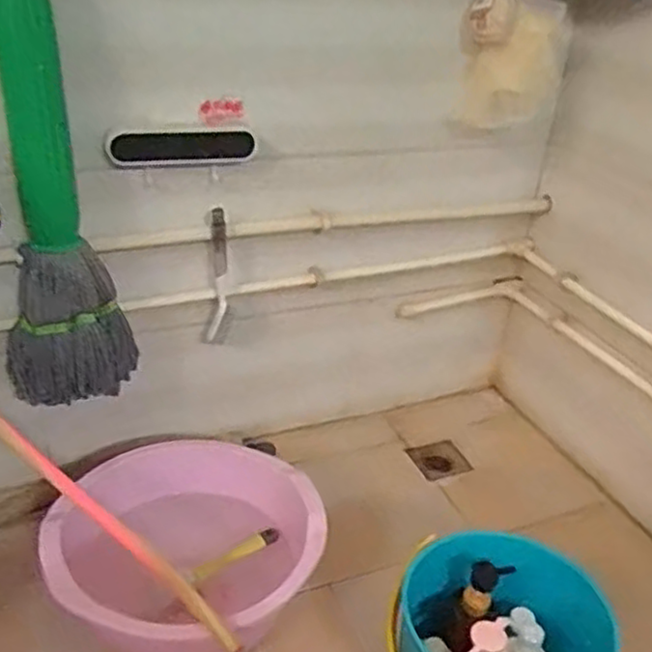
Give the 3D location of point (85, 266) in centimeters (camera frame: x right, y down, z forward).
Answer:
(-35.1, -8.7, 107.1)

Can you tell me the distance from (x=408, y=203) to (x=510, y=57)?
30.4cm

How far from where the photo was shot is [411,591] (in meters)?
0.993

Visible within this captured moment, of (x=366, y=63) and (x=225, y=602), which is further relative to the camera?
(x=366, y=63)

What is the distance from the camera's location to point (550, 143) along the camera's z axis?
1453 millimetres

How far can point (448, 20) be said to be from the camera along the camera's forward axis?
4.232 feet

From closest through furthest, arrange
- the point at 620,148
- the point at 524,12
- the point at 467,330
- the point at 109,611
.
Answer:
the point at 109,611, the point at 524,12, the point at 620,148, the point at 467,330

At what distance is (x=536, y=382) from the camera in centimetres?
166.4

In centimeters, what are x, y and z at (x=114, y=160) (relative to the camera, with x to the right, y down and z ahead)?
(-30.7, -23.9, 106.8)

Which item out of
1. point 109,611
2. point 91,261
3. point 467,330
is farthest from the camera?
point 467,330

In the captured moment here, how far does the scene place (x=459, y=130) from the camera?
4.241 ft

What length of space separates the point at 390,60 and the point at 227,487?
0.789 m

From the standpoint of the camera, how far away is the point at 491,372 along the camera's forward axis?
167.8 cm

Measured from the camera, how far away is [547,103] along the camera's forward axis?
132.6 cm

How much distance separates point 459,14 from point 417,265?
457 millimetres

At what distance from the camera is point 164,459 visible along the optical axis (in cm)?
121.4

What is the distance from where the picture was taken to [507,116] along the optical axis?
1.286 m

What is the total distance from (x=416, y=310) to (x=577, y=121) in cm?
47.5

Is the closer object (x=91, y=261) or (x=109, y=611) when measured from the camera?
(x=109, y=611)

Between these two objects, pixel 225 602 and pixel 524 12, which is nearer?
pixel 225 602

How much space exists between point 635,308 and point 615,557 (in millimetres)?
526

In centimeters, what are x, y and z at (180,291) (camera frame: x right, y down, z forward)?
(-24.6, -5.8, 123.6)

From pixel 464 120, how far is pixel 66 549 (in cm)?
93.6
